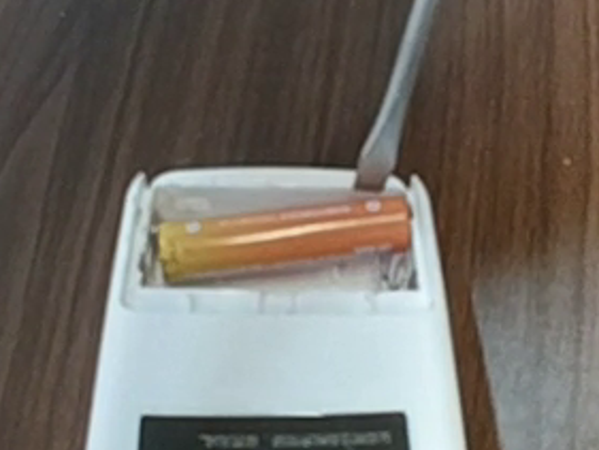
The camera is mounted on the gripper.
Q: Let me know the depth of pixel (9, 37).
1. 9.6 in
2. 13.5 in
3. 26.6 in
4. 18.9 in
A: 1
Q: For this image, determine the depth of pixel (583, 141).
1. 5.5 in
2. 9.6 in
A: 1
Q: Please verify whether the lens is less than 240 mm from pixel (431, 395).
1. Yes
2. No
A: 1
